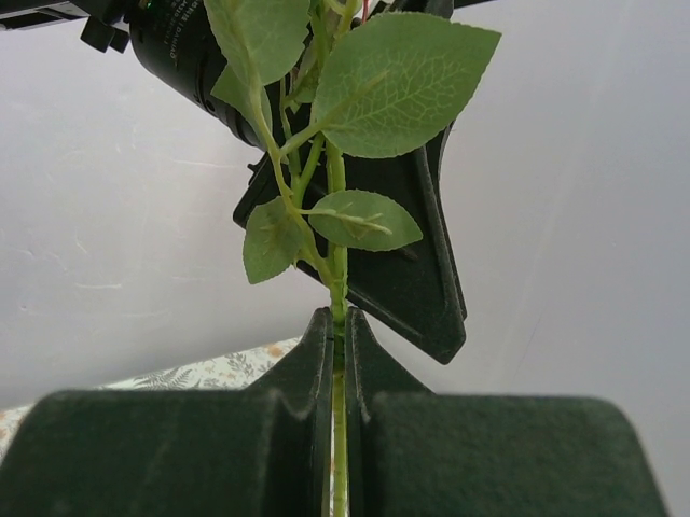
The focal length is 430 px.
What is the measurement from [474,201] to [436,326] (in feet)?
1.79

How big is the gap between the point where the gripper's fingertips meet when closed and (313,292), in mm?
738

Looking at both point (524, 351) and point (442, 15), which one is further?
point (524, 351)

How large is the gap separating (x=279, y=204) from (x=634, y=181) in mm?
495

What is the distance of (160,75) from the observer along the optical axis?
20.5 centimetres

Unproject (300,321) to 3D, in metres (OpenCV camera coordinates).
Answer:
(-0.095, 0.122, 0.891)

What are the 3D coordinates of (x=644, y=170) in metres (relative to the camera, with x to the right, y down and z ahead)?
(0.333, -0.103, 0.467)

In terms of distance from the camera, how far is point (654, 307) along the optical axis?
47.3cm

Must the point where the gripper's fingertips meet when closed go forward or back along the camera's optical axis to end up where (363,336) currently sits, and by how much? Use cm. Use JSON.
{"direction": "back", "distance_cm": 3.6}

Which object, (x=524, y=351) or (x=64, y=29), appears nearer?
(x=64, y=29)

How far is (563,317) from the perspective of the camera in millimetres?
559

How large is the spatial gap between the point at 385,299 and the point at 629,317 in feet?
1.57

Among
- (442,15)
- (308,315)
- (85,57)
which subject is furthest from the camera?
(308,315)

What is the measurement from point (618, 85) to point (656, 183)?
0.393ft

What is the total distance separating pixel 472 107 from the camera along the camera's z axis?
0.63 metres

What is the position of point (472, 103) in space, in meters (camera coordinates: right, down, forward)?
(0.190, -0.239, 0.630)

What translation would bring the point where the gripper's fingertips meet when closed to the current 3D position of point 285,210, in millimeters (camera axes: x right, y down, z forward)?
(-17, -36, -17)

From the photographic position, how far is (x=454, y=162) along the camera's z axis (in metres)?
0.67

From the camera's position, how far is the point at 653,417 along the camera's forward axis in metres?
0.49

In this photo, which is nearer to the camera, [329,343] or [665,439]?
[329,343]

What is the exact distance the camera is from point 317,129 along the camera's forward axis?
113 millimetres

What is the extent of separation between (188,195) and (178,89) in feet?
1.57

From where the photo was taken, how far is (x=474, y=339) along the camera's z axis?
67.6 cm

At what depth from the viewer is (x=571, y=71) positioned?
0.51 meters

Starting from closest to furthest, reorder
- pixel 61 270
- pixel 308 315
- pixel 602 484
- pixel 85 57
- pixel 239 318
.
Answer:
pixel 602 484, pixel 85 57, pixel 61 270, pixel 239 318, pixel 308 315

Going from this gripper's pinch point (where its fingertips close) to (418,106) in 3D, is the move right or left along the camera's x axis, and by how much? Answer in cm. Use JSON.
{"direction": "right", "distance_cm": 2.0}

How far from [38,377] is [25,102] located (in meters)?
0.39
